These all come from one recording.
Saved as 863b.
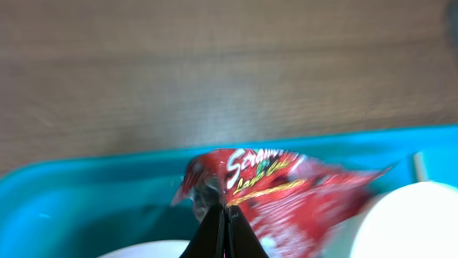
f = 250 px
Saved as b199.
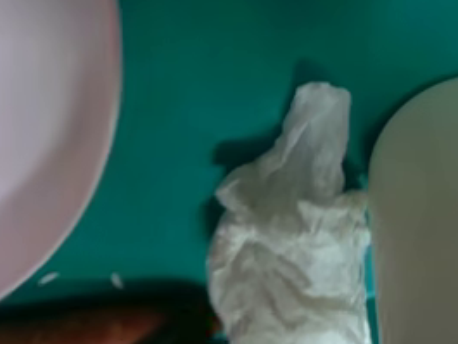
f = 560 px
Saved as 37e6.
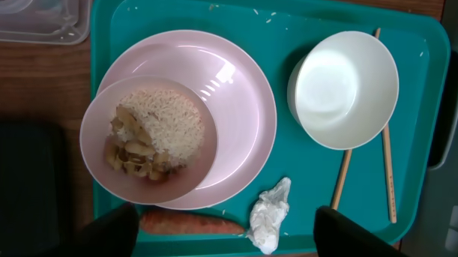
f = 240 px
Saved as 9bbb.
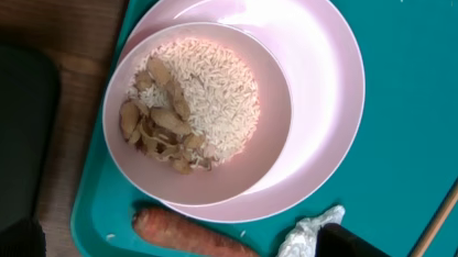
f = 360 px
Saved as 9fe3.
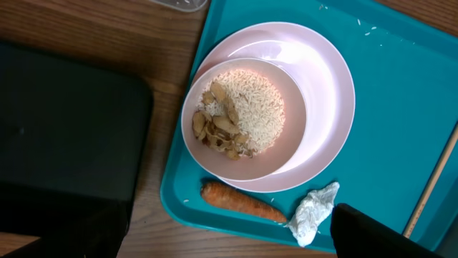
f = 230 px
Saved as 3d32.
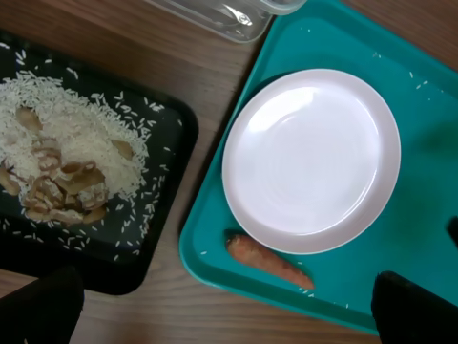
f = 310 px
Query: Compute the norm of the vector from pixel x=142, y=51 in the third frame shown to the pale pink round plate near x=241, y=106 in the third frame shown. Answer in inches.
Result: 4.6
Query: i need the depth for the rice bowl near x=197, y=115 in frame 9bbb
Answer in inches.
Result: 9.6
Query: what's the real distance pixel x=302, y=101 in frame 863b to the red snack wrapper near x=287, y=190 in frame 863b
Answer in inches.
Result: 3.3
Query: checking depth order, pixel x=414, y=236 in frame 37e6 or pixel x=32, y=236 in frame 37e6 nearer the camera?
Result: pixel x=32, y=236 in frame 37e6
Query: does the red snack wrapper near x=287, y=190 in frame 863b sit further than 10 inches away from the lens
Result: no
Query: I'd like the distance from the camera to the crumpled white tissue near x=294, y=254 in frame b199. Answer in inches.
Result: 6.0
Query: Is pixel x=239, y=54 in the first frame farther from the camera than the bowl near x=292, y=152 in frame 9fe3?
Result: no
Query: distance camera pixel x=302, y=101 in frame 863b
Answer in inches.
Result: 8.0
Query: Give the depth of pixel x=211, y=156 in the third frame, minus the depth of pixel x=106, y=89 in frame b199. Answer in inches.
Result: 4.1
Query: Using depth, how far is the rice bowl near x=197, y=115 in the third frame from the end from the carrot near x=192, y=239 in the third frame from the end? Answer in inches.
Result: 4.0
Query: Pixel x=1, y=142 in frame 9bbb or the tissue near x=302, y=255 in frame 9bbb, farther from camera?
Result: tissue near x=302, y=255 in frame 9bbb
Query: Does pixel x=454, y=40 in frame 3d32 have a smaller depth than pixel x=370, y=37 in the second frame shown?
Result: no
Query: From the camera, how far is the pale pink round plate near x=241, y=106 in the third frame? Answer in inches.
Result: 10.8
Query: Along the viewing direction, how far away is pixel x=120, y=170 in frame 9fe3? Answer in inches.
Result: 10.4
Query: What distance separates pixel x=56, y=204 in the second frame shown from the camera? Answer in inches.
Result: 5.9
